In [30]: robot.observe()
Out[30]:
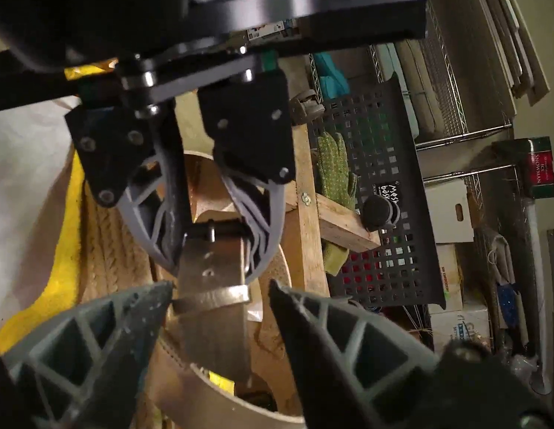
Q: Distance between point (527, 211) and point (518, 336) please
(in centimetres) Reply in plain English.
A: In the real scene, point (527, 211) and point (518, 336) are separated by 73.5 cm, point to point.
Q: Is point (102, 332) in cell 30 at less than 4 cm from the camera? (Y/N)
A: N
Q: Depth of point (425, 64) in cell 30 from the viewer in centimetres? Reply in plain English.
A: Point (425, 64) in cell 30 lies at roughly 215.0 cm from the camera.
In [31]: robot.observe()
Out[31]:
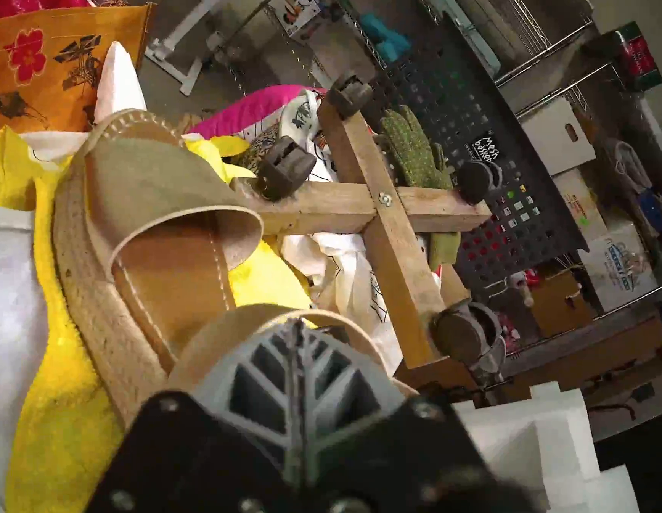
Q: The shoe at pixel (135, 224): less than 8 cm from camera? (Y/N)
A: N
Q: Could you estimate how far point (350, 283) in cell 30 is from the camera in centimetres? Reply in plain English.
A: The camera sees point (350, 283) in cell 30 at a depth of 81.9 cm.
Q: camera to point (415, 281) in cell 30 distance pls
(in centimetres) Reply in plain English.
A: Looking through the camera, point (415, 281) in cell 30 is about 78.4 cm away.
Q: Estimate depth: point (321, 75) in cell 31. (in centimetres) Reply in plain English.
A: From the look of it, point (321, 75) in cell 31 is 242.3 cm from the camera.
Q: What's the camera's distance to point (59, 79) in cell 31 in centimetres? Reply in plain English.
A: From the lens, point (59, 79) in cell 31 is about 24.0 cm away.
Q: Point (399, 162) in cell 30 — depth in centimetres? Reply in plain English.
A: The estimated depth of point (399, 162) in cell 30 from the camera is 76.9 cm.
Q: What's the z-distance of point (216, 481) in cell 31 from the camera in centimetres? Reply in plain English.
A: The range from the camera to point (216, 481) in cell 31 is 5.6 cm.
